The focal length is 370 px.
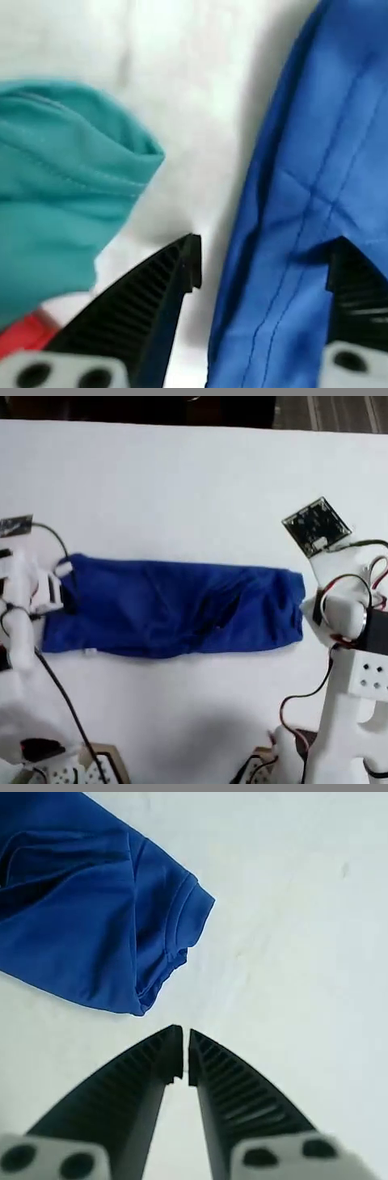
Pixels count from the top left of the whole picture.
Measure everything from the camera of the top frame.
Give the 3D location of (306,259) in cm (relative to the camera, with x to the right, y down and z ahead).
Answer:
(3.9, 2.3, 12.5)

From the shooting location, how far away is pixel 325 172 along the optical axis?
11.4 cm

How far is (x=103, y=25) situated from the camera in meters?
0.097

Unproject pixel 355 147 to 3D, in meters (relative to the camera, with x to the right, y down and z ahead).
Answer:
(0.050, -0.014, 0.112)

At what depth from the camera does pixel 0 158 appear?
0.108 m

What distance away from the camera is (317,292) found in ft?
0.426

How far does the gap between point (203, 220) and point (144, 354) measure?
5.3 centimetres

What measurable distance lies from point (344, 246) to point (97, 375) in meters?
0.081

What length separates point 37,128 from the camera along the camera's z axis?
105 millimetres

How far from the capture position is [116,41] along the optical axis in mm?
99

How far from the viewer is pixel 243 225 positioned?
12.4cm

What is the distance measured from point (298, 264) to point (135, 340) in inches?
2.55

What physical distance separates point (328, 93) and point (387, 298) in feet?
0.192

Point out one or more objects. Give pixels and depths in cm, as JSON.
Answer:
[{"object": "teal shirt", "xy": [32, 187], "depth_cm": 11.2}, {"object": "red shirt", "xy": [0, 338], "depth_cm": 13.6}]

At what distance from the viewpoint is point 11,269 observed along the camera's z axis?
0.116 m
